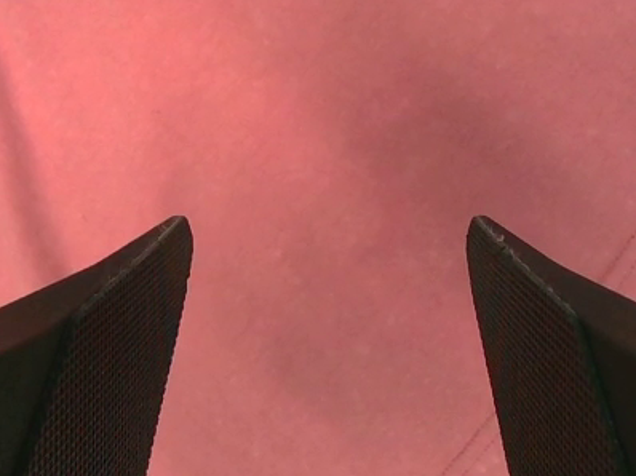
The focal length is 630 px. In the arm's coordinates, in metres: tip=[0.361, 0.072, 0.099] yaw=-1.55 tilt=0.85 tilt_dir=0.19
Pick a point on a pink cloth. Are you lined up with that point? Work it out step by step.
Pink cloth: pixel (301, 0)
Going straight down, the gripper lands at: (374, 192)
Offset right in the image ≈ -0.028 m
Offset up in the image ≈ 0.072 m
Image right, in the arm's axes = (cos(yaw), sin(yaw)) = (cos(-1.55), sin(-1.55)) = (0.021, -1.000)
Image up, in the arm's axes = (-sin(yaw), cos(yaw)) = (1.000, 0.021)
Move = offset right · image right + offset up · image up = -0.028 · (0.021, -1.000) + 0.072 · (1.000, 0.021) = (0.071, 0.030) m
New position = tip + move = (0.361, 0.072) + (0.071, 0.030) = (0.432, 0.102) m
Length of the move = √(0.071² + 0.030²) = 0.077 m
Lined up (within 0.02 m)? 0.077 ≥ 0.02, so no
